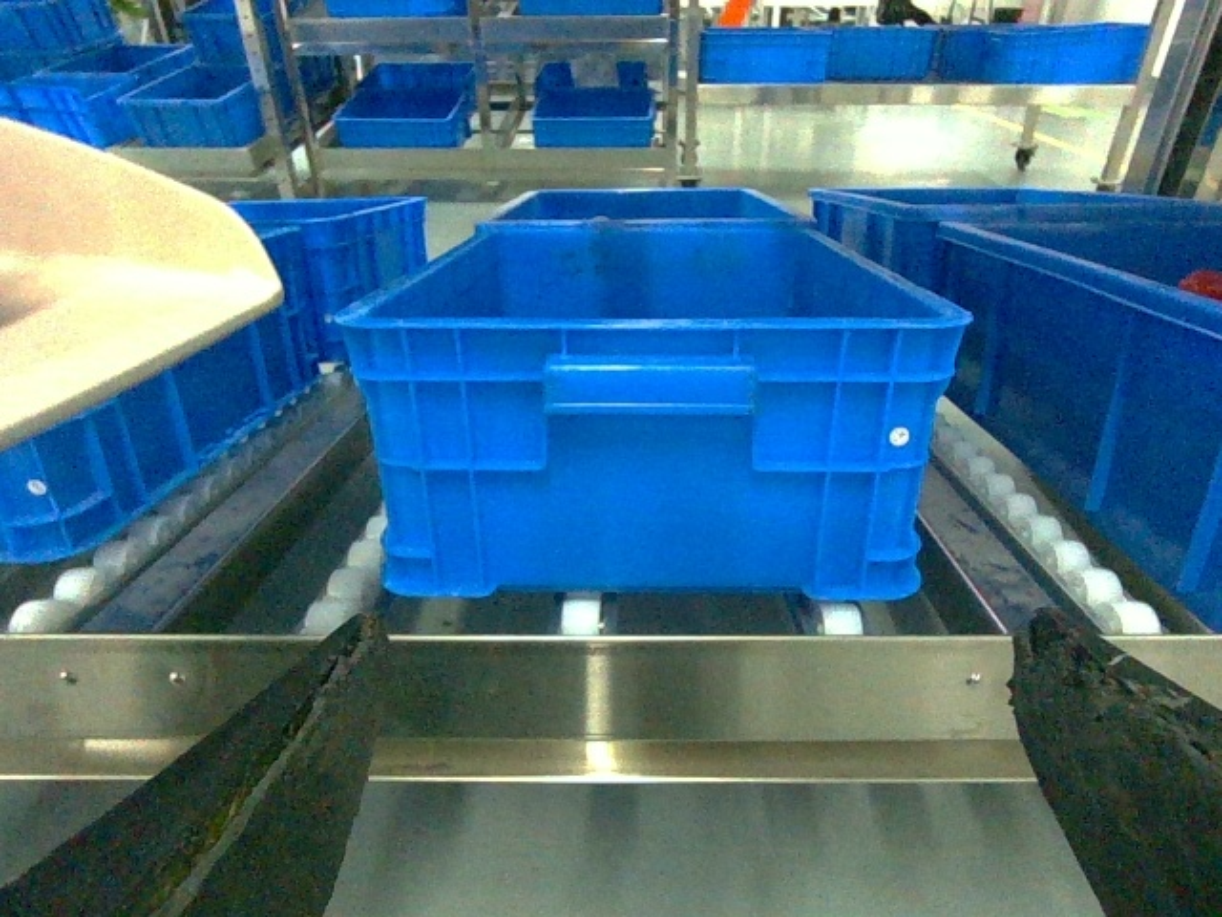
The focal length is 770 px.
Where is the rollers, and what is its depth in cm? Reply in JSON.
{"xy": [583, 612], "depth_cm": 43.7}
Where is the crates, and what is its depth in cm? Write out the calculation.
Location: (650, 411)
Edges: (361, 393), (937, 399)
Apparent span = √((937 − 361)² + (399 − 393)²) = 576 px
Real span ≈ 29.7 cm
Distance from the camera = focal length × real span / apparent span = 770 × 29.7 / 576 = 39.7 cm
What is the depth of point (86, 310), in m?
0.30
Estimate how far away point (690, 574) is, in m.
0.44
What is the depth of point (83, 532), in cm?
50.2
